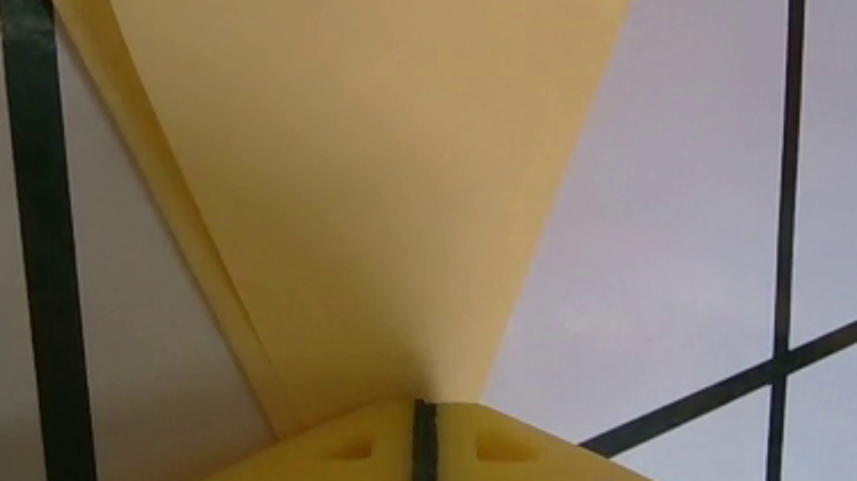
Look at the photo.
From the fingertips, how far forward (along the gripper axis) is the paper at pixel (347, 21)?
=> About 1.1 centimeters, forward only.
